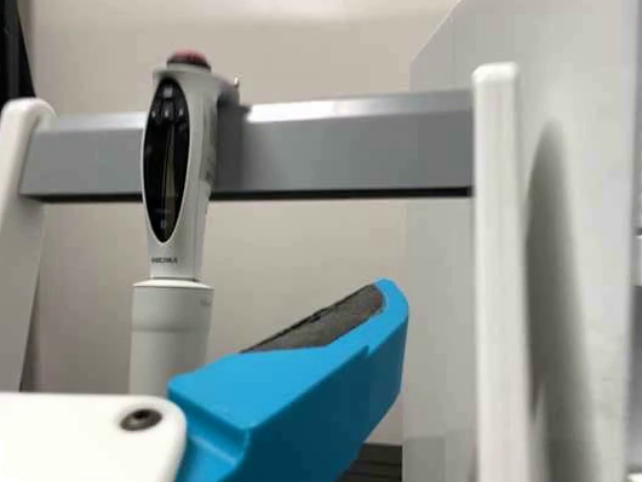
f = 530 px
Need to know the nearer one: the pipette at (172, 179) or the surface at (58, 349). the pipette at (172, 179)
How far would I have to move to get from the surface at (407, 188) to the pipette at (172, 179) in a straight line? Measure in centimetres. 11.3 centimeters
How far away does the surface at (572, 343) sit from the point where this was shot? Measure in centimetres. 24.2 centimeters
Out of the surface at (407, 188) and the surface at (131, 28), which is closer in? the surface at (407, 188)
